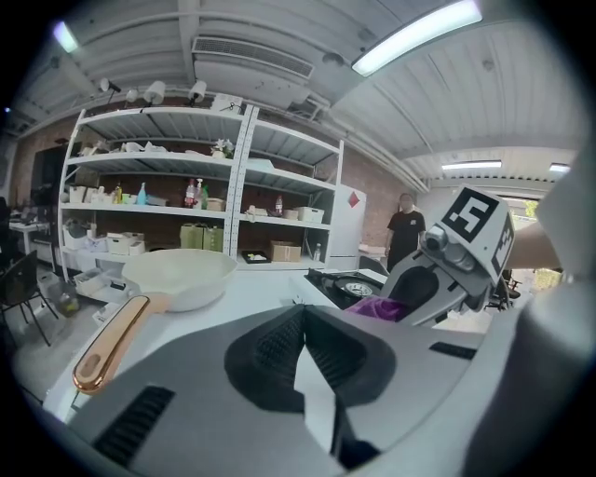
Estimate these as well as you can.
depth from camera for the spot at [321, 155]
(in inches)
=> ~60.7 inches.
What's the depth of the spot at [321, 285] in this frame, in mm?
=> ~332 millimeters.
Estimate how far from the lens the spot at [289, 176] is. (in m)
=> ~1.194 meters.
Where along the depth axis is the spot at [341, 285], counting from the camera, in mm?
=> ~344 millimeters.
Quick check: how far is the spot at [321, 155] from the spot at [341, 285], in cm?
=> ~165.1 centimeters.
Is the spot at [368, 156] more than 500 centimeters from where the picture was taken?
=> No.
